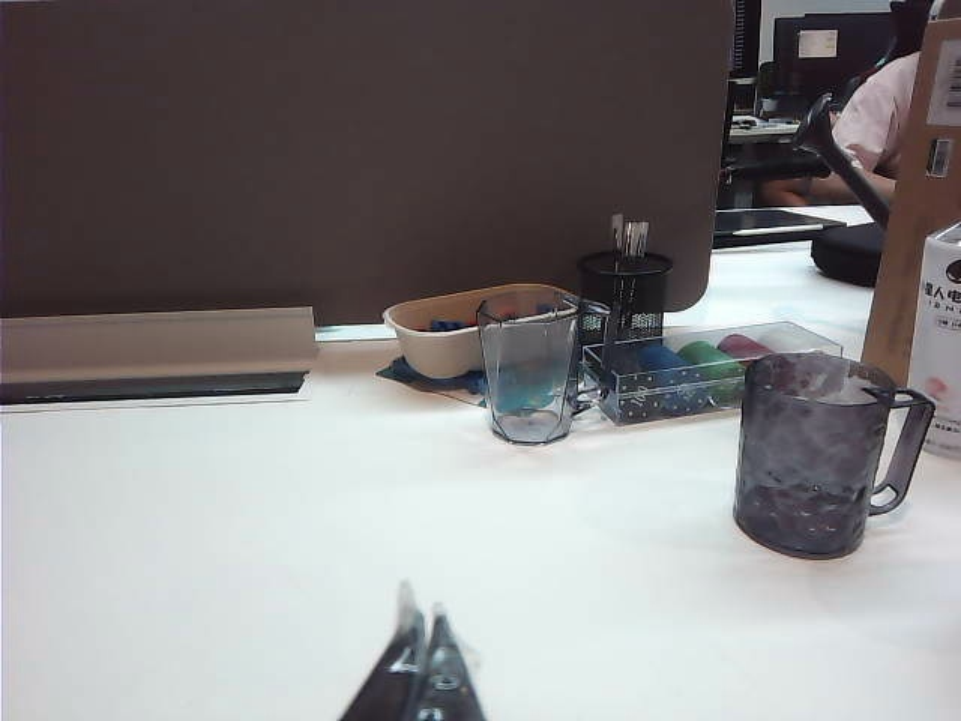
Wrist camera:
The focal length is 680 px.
Width of the dark mug please. Tell me briefly.
The width of the dark mug is 4.3 inches.
I want the one farther from the camera, the dark mug or the bowl. Answer in a sentence.
Seen from the camera, of the dark mug and the bowl the further one is the bowl.
I want to know how far the bowl @ column 452, row 332 is from the dark mug @ column 810, row 452. Answer in a sentence.
Between the bowl and the dark mug, the distance is 12.0 inches.
